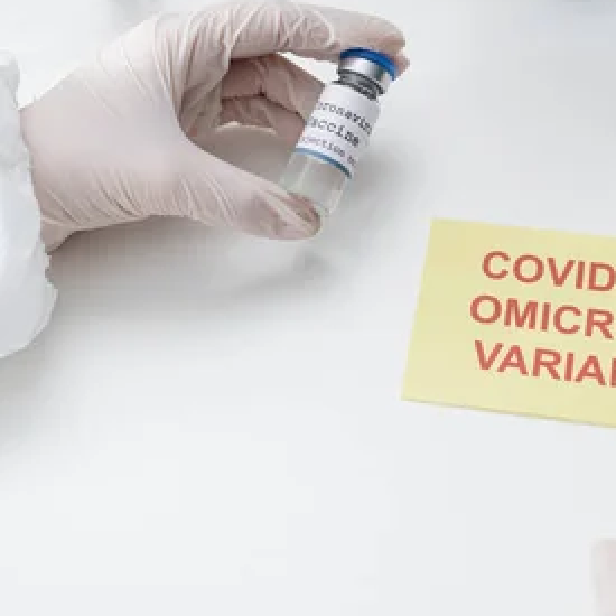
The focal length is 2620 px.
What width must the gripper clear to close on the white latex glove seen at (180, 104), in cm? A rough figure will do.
9 cm
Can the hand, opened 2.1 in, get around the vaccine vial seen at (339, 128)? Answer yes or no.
yes
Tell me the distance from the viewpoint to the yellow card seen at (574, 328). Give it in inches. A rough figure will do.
40 in
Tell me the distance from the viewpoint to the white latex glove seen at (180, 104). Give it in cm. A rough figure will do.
106 cm
